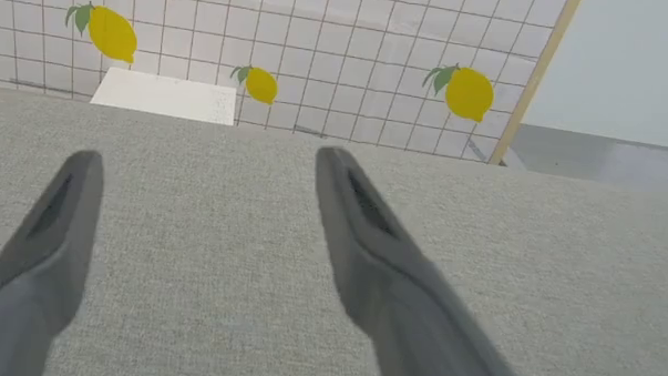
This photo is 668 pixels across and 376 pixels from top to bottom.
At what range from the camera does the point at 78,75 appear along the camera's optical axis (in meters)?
0.84

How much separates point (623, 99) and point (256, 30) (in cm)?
77.5

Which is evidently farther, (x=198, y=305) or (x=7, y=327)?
(x=198, y=305)

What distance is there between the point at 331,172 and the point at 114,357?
6.22 inches

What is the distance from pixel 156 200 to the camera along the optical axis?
11.66 inches

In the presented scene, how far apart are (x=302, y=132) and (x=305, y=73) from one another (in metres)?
0.11

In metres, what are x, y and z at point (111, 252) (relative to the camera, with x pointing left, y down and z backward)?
(0.109, 0.033, -0.254)

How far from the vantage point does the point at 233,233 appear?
0.29 meters

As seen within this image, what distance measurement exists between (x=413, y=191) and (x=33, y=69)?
735mm

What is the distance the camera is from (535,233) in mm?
374

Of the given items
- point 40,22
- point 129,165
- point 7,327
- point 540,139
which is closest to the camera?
point 7,327

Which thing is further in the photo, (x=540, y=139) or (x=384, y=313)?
(x=540, y=139)

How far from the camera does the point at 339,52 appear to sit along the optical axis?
881 millimetres

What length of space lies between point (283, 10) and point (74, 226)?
794 millimetres

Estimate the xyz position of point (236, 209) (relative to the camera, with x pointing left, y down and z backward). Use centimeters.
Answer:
(5.5, 1.2, -31.0)

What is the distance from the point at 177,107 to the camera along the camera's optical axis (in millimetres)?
794

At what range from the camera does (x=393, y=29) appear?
870 millimetres

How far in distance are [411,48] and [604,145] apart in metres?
0.58

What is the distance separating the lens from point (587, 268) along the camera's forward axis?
0.35 meters

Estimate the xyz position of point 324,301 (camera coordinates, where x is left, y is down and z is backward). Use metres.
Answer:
(0.006, 0.053, -0.271)

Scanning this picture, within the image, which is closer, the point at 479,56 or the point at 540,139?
the point at 479,56

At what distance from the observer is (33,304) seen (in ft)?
0.23

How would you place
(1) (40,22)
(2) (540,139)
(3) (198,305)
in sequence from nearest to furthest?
(3) (198,305)
(1) (40,22)
(2) (540,139)
